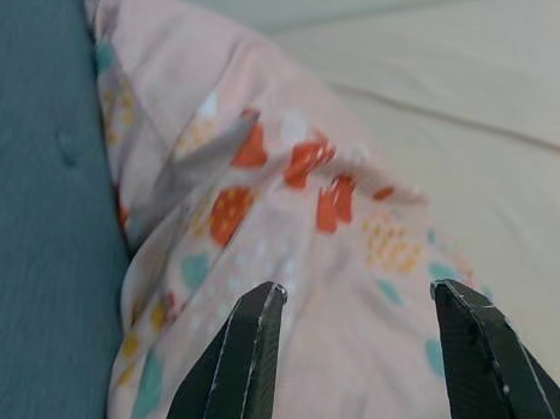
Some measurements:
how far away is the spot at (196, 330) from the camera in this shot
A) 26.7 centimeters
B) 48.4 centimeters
A)
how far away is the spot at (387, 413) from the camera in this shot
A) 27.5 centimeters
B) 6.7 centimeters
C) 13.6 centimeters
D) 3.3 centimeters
A)
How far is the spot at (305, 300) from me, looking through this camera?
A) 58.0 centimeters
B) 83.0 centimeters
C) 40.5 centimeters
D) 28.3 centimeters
D)
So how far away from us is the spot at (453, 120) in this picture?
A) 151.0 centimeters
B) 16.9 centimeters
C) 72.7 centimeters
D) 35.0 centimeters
C)
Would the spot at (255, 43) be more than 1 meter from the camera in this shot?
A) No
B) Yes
A)
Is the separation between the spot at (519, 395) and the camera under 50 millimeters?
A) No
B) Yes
A)
